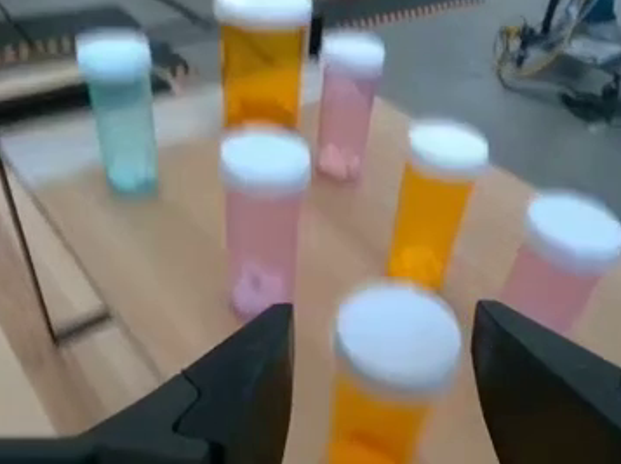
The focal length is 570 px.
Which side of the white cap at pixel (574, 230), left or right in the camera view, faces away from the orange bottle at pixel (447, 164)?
right
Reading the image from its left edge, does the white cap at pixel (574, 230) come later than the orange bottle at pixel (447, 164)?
yes
